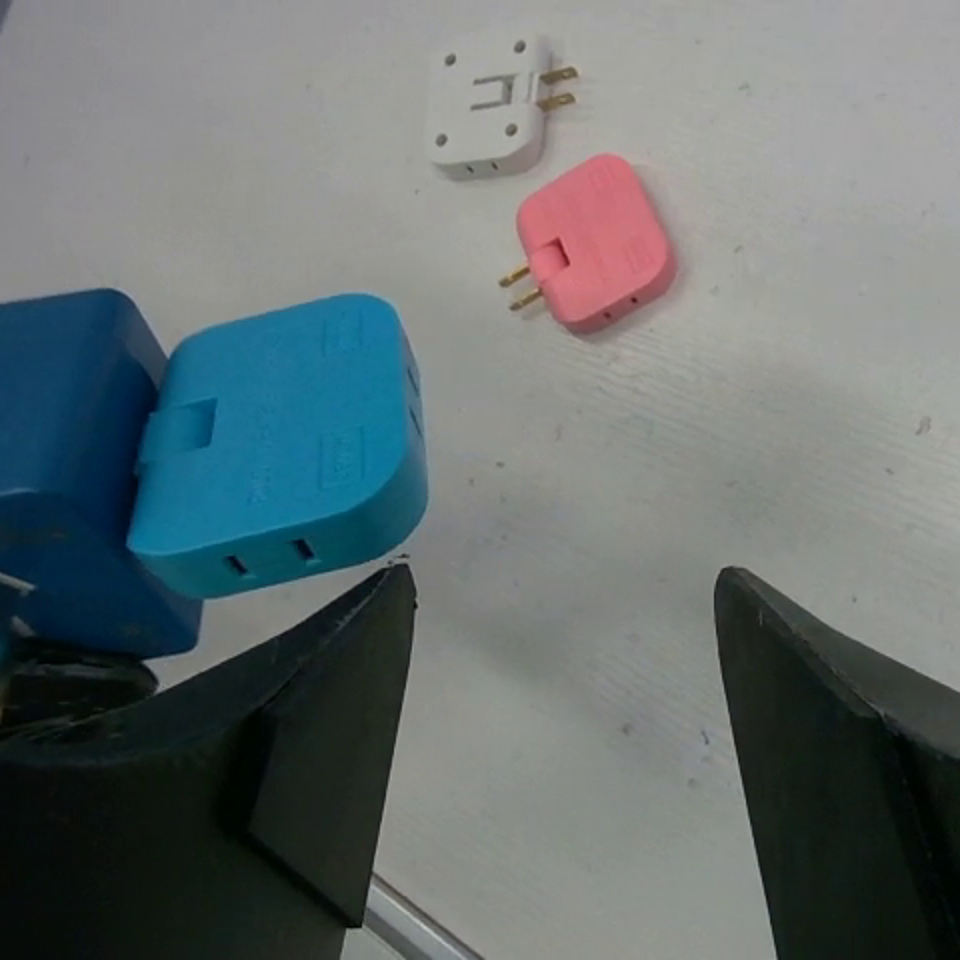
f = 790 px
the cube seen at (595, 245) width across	6 centimeters
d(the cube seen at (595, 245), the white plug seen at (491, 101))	9 centimeters
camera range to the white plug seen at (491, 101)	35 centimeters
